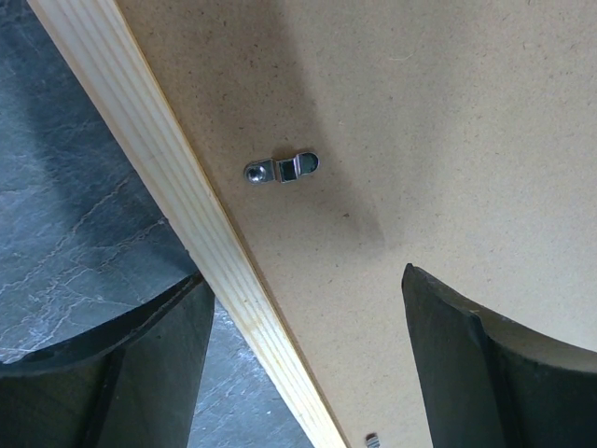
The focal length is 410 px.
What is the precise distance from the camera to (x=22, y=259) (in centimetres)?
12.6

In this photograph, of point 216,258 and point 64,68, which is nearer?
point 64,68

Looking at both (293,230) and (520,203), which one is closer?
(293,230)

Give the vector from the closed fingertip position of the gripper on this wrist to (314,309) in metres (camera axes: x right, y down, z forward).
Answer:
(0.003, 0.017, 0.021)

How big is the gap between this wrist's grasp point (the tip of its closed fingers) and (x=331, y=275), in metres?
0.016

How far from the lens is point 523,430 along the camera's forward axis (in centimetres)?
6.4

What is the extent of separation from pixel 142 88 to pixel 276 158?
43 millimetres

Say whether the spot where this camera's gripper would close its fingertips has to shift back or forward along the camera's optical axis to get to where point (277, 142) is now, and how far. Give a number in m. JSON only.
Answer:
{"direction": "back", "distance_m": 0.024}

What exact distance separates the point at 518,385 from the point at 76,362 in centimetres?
7.4

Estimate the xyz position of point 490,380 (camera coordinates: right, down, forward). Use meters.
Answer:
(0.037, 0.030, 0.076)

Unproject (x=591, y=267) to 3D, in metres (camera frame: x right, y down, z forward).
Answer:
(0.161, 0.024, 0.213)

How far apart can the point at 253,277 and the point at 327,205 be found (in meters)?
0.037

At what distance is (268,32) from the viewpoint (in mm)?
107

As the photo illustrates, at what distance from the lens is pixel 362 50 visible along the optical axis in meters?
0.117

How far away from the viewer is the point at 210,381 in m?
0.186

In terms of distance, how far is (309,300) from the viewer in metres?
0.167

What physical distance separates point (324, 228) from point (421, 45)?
0.068 m

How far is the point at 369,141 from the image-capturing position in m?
0.134

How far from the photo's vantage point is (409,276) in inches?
5.54

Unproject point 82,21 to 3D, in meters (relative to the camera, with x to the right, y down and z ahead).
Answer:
(-0.049, -0.046, 0.093)

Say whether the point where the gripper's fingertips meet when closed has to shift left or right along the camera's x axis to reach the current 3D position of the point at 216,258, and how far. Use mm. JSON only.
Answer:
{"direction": "left", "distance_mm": 31}

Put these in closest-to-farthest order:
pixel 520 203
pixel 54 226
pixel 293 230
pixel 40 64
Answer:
pixel 40 64, pixel 54 226, pixel 293 230, pixel 520 203

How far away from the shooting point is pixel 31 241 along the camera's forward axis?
0.124 metres

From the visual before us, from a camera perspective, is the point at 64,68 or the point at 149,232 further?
the point at 149,232

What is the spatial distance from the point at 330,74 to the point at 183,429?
0.109m

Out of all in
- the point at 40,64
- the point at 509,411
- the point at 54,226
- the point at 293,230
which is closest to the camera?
the point at 509,411

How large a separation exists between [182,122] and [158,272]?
0.057m
